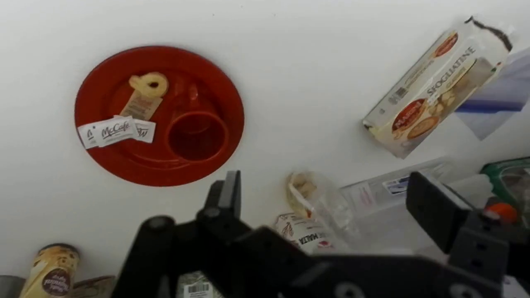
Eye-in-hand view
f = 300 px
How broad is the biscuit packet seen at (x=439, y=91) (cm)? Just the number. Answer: 11.6
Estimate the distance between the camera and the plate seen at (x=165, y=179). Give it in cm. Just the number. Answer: 55.0
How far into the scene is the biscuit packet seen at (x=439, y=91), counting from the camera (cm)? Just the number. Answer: 53.1
